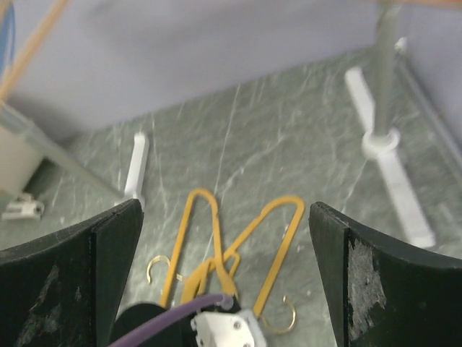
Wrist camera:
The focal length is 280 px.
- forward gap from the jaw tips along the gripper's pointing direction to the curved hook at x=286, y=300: 3.7 cm.
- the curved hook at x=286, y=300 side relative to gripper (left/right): Right.
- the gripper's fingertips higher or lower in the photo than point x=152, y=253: Higher.
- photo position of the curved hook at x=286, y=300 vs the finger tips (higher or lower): Lower.
